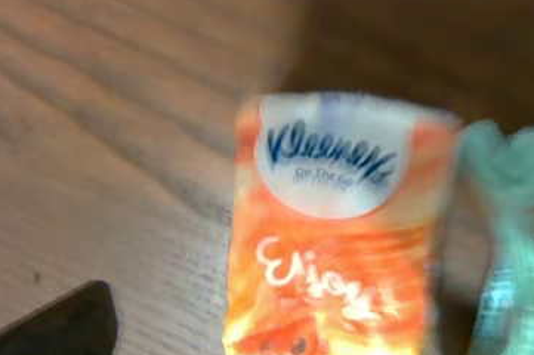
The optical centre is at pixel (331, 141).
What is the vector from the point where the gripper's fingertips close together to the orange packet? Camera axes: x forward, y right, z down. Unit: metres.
0.011, 0.004, -0.031
